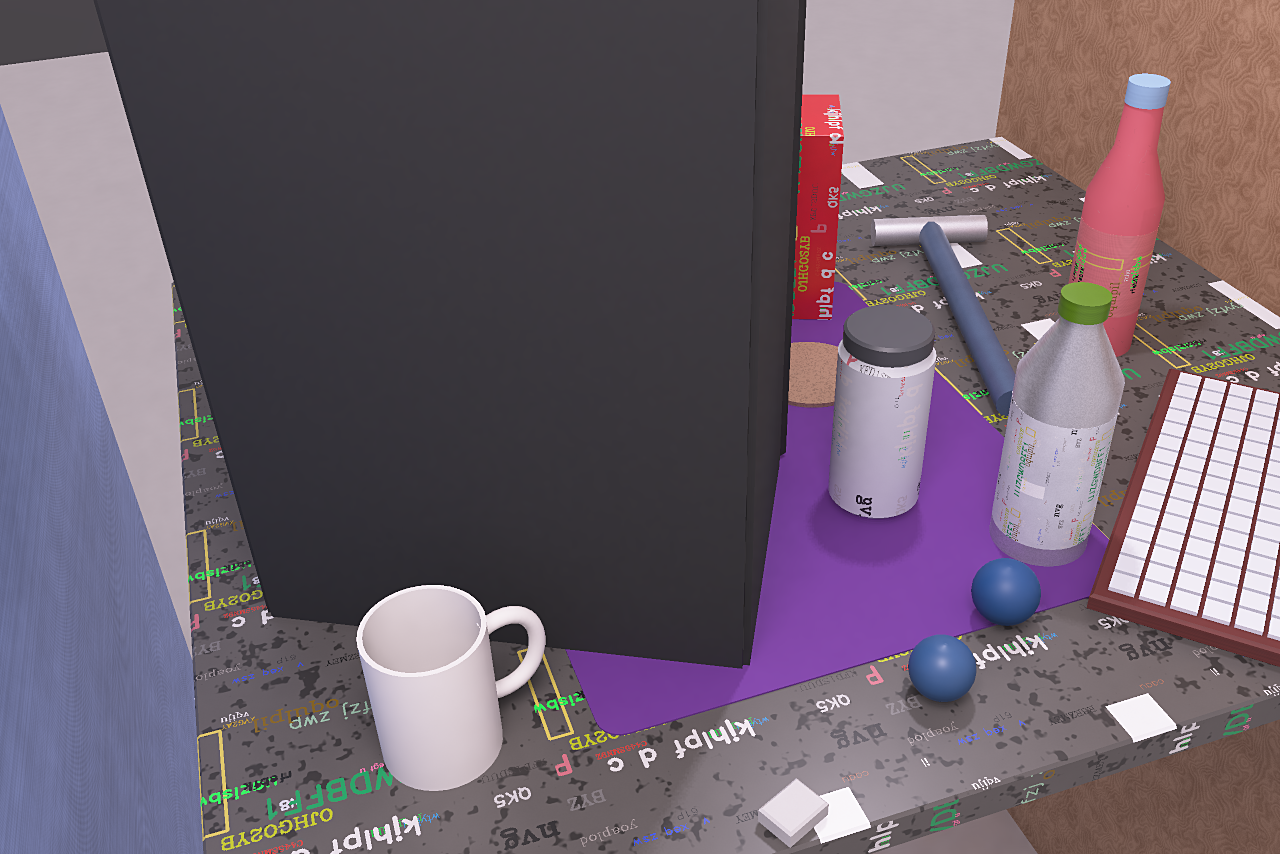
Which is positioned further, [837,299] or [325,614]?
[837,299]

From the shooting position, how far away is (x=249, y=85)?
59.6 cm

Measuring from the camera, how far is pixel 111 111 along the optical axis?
4.226m

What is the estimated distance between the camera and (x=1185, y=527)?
839 mm

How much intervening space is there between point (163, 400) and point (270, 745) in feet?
7.203

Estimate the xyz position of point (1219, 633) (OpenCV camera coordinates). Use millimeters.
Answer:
(360, 128, 763)

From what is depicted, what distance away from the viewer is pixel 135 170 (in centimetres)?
380.3

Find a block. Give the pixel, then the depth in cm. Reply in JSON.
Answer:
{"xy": [793, 812], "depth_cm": 66.6}

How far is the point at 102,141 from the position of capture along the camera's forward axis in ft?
13.141

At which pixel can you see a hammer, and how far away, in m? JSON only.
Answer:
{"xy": [956, 289], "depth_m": 1.102}

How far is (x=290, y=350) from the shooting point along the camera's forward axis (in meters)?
0.686

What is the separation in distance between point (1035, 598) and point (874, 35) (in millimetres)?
4208

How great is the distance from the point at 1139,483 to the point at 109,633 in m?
0.838

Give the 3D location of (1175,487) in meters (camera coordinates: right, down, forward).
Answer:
(0.381, 0.043, 0.875)

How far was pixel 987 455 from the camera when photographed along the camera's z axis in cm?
93.8

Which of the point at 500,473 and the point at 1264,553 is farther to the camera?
the point at 1264,553

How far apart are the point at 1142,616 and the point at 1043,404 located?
0.497 feet

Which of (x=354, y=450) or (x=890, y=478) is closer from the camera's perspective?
(x=354, y=450)

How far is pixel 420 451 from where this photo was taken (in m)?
0.712
